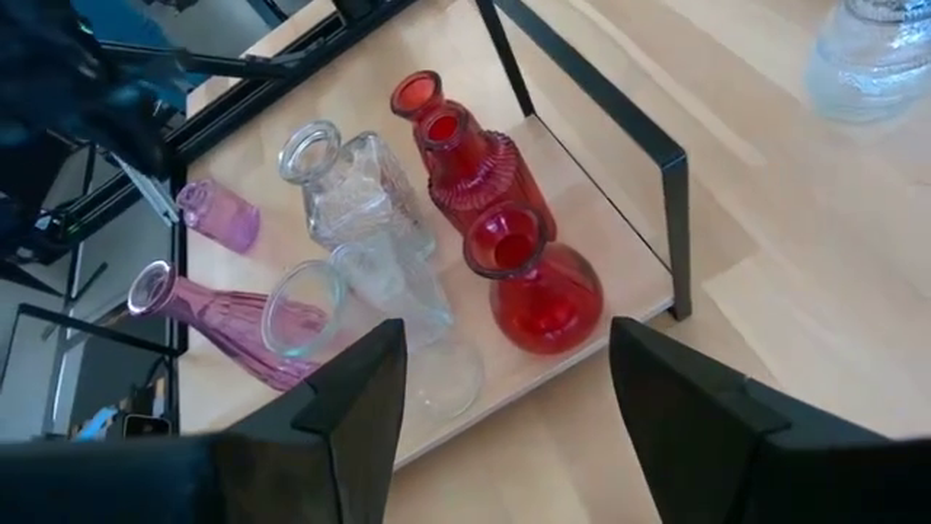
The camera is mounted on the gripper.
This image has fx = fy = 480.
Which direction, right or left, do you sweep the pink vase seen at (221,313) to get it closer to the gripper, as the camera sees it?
Right
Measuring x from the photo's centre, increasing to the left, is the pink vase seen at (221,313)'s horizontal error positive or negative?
Positive
